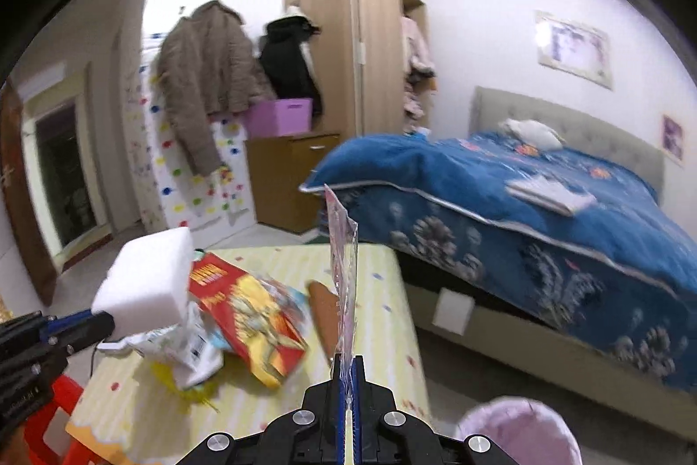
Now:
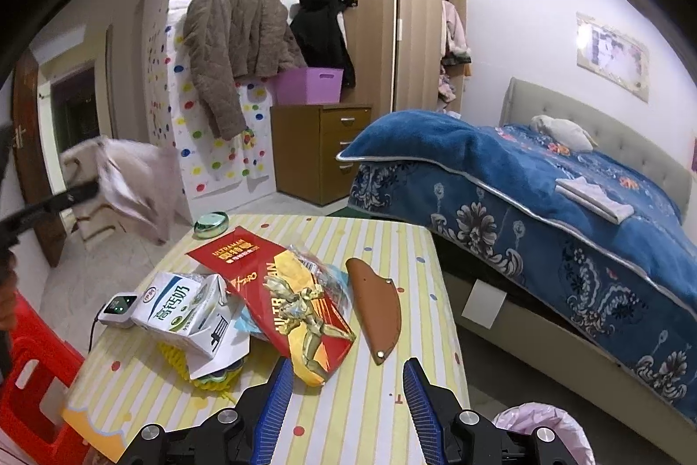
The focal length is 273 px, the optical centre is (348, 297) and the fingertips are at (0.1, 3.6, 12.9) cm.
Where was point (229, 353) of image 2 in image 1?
[207, 368]
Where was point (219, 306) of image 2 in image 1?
[197, 328]
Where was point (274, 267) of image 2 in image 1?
[237, 288]
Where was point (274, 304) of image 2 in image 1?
[237, 319]
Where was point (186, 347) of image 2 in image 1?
[173, 364]
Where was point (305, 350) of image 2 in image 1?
[264, 357]
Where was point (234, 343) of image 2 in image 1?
[211, 359]
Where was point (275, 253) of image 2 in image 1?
[238, 276]
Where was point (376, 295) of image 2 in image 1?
[332, 311]
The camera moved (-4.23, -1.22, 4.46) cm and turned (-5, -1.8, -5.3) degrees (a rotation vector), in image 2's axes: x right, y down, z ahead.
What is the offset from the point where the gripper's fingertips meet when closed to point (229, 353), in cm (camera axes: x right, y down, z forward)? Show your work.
Same point in image 1: (207, 368)
Lens distortion: too large to triangulate
Depth by eye: about 21.2 cm
Right of the camera: about -10.1 cm
Down from the camera: about 4.8 cm
Offset = (right, down, depth) - fingertips = (-10.1, 4.8, 21.2) - (0.1, 3.6, 12.9) = (-10.2, 1.2, 8.3) cm
If I closed now, would that point be between the fingertips? no
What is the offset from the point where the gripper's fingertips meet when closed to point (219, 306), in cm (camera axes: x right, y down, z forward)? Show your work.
Same point in image 1: (197, 328)
Lens distortion: too large to triangulate
Depth by eye: about 21.1 cm
Right of the camera: about -10.8 cm
Down from the camera: about 0.7 cm
Offset = (right, down, depth) - fingertips = (-10.8, 0.7, 21.1) - (0.1, 3.6, 12.9) = (-10.9, -2.9, 8.2) cm
If I closed now, would that point be between the fingertips? no
